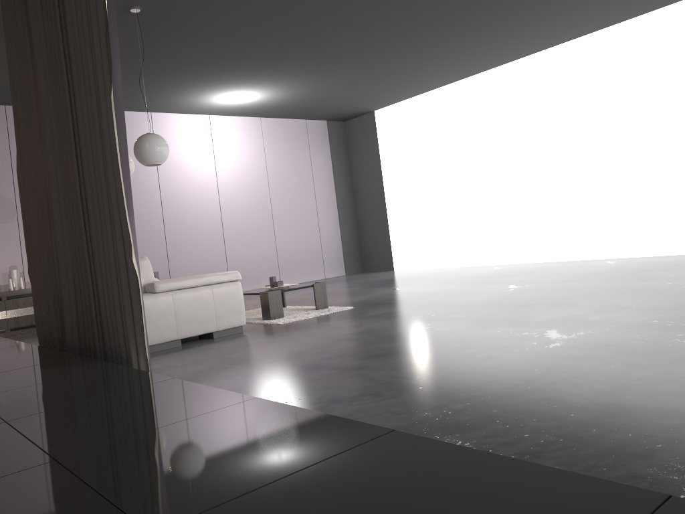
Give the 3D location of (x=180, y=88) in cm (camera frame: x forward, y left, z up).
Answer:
(808, 221, 190)

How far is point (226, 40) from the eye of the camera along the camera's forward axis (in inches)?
255

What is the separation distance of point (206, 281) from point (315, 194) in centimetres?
632

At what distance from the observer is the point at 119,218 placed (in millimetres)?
2667

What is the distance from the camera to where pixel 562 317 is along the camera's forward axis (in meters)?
3.91

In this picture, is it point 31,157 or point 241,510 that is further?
point 31,157

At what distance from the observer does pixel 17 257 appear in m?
7.80

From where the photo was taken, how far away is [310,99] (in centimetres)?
958

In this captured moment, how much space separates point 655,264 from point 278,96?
18.6 feet

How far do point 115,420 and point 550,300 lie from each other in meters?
3.97

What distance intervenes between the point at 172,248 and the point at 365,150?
4.18m

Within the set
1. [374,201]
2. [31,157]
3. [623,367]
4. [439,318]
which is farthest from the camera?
[374,201]

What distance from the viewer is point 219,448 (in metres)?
1.20

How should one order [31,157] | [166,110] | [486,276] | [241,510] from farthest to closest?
[166,110], [486,276], [31,157], [241,510]

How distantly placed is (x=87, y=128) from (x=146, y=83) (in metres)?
5.20

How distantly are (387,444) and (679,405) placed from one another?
1375 mm

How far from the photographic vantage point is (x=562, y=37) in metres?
7.87

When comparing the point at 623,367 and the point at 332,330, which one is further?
the point at 332,330

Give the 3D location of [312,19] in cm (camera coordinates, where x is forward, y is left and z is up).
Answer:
(616, 32, 217)

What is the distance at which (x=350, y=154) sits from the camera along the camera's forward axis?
1168cm

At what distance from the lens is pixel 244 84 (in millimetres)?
8270

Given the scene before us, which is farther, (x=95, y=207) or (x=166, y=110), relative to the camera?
(x=166, y=110)

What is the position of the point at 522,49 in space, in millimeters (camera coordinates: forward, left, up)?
(8240, -2507, 2472)
